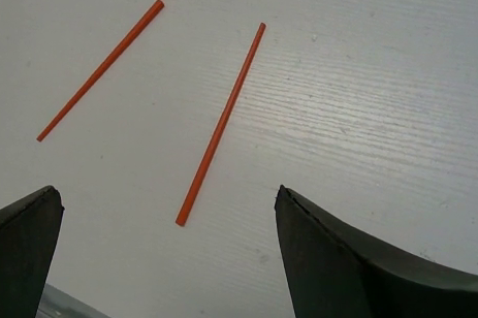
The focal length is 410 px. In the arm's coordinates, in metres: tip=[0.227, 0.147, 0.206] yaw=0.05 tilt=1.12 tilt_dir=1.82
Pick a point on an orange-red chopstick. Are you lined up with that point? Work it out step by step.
Orange-red chopstick: pixel (158, 5)
Going straight down, the gripper lands at: (264, 214)
Offset right in the picture ≈ -0.094 m
Offset up in the picture ≈ 0.197 m
Picture right, in the arm's axes = (cos(yaw), sin(yaw)) = (cos(0.05), sin(0.05)) = (0.999, 0.050)
Picture up, in the arm's axes = (-sin(yaw), cos(yaw)) = (-0.050, 0.999)
Move = offset right × picture right + offset up × picture up = -0.094 × (0.999, 0.050) + 0.197 × (-0.050, 0.999) = (-0.104, 0.192) m
Target = tip + move = (0.227, 0.147) + (-0.104, 0.192) = (0.123, 0.339) m
Length of the move = √((-0.104)² + 0.192²) = 0.218 m
Lined up (within 0.02 m)? 0.218 ≥ 0.02, so no
